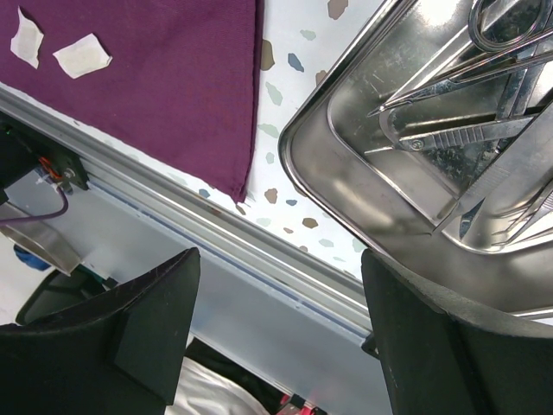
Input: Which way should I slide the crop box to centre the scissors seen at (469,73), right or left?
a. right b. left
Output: a
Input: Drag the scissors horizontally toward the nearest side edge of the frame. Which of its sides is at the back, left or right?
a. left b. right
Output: a
